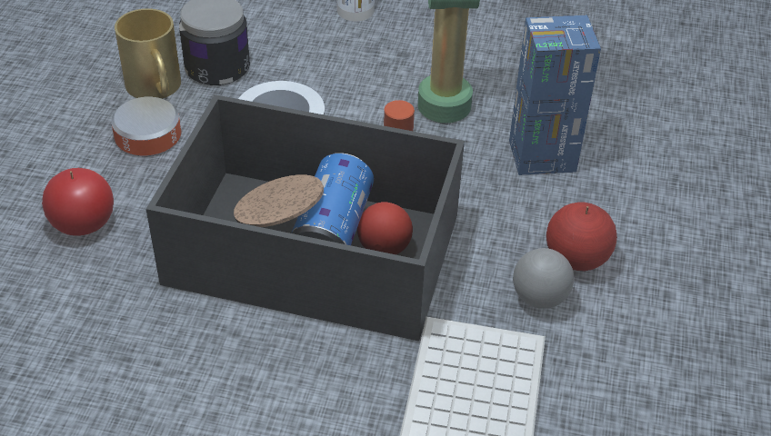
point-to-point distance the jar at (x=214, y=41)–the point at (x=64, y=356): 0.48 meters.
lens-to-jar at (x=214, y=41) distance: 1.43 meters.
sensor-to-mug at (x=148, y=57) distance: 1.41 meters.
